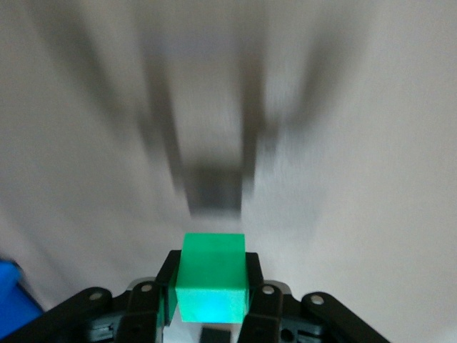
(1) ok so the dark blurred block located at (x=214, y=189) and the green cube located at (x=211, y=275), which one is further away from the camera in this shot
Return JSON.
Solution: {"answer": "dark blurred block"}
